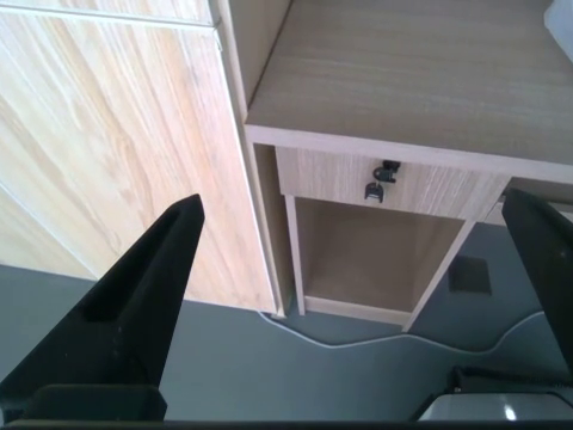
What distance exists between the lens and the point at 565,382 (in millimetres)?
905

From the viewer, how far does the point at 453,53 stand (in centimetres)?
51.7

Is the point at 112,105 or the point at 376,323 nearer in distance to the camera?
the point at 112,105

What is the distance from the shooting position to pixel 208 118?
1.533 ft

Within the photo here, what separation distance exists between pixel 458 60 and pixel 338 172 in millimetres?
219

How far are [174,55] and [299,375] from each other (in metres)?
0.806

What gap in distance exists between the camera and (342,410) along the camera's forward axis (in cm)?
91.4

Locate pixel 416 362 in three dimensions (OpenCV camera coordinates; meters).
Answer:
(0.327, 0.373, 0.965)

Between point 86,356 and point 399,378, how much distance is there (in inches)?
39.34

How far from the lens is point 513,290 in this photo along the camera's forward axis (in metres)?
1.056

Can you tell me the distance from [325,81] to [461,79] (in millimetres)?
172

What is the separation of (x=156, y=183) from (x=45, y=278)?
844 millimetres

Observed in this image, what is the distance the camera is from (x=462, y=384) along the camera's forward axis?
0.926m

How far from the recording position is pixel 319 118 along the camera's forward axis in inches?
17.88

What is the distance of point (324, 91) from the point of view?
481 mm

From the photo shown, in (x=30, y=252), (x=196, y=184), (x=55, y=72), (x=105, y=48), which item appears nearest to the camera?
(x=105, y=48)

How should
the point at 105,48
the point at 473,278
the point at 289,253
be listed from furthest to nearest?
the point at 473,278, the point at 289,253, the point at 105,48

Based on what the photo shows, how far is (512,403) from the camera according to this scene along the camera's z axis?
2.904 feet

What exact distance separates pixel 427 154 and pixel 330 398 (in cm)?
71.6

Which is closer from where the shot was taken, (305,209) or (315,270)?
(305,209)

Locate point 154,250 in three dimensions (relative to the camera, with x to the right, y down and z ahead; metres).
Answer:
(-0.034, 0.009, 0.105)

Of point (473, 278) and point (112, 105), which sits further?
point (473, 278)

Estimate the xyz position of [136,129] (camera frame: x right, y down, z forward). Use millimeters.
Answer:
(-187, -106, 510)
